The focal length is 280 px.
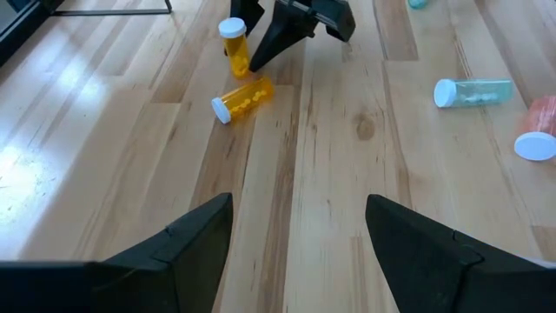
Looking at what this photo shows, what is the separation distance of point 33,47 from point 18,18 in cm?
6.1

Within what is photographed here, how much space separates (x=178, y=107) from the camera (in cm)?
31.4

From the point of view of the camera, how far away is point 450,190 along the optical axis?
0.772 ft

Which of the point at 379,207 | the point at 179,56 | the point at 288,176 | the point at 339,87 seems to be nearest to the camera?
the point at 379,207

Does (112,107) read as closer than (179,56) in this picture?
Yes

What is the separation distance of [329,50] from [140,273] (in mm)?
349

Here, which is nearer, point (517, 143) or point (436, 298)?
point (436, 298)

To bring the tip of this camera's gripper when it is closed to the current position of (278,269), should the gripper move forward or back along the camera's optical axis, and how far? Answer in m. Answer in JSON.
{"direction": "forward", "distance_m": 0.103}

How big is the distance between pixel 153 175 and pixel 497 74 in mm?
375

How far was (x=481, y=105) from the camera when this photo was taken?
0.28 m

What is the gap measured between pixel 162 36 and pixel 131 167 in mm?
218

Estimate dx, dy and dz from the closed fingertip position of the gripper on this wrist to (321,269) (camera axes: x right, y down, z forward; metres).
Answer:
(0.021, 0.063, 0.100)

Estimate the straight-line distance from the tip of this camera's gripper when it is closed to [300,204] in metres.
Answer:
0.13

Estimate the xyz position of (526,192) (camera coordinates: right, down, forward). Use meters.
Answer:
(0.203, 0.028, 0.229)

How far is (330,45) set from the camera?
1.156ft

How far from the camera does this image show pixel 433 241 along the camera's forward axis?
0.229ft

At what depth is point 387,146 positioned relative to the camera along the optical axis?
0.867ft

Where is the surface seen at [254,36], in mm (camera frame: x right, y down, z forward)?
(-34, -162, 374)

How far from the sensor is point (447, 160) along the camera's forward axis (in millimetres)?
251

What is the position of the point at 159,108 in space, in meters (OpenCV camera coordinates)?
(-0.136, -0.057, 0.316)

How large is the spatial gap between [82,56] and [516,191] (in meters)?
0.52

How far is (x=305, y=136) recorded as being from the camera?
278 mm

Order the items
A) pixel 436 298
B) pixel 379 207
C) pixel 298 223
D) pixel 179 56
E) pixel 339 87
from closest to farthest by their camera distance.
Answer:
pixel 436 298 → pixel 379 207 → pixel 298 223 → pixel 339 87 → pixel 179 56

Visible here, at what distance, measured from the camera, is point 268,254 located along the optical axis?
0.22m

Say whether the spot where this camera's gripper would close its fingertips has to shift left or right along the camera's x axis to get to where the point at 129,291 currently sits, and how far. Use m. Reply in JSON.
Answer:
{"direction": "left", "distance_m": 0.033}

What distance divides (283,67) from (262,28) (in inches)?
3.49
